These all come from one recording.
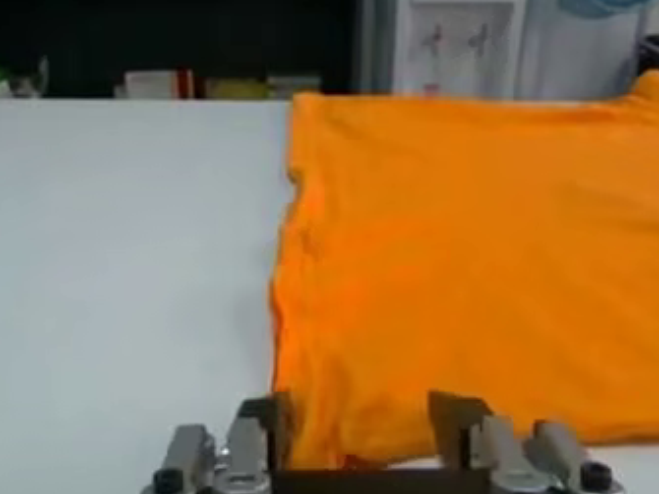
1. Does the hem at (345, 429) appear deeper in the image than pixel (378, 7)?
no
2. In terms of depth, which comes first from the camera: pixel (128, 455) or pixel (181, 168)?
pixel (128, 455)
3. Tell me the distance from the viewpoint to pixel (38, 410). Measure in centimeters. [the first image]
23.4 centimetres
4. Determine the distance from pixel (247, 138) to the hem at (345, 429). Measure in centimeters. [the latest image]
33.4 centimetres
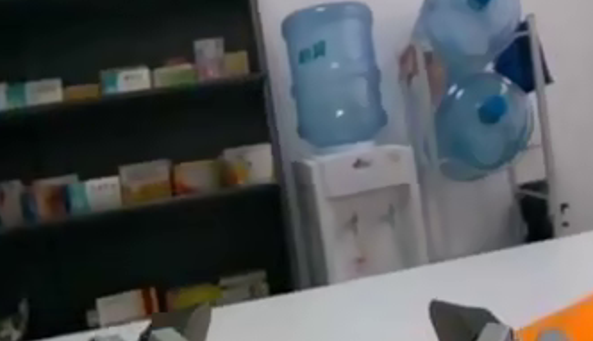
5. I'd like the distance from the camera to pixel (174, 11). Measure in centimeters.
183.2 centimetres
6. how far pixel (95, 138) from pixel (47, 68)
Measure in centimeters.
25.4 centimetres
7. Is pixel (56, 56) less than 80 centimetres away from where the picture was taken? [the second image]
no
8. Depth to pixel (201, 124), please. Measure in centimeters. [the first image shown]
54.6 centimetres
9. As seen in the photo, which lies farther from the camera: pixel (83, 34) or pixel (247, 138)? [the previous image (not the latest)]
pixel (83, 34)
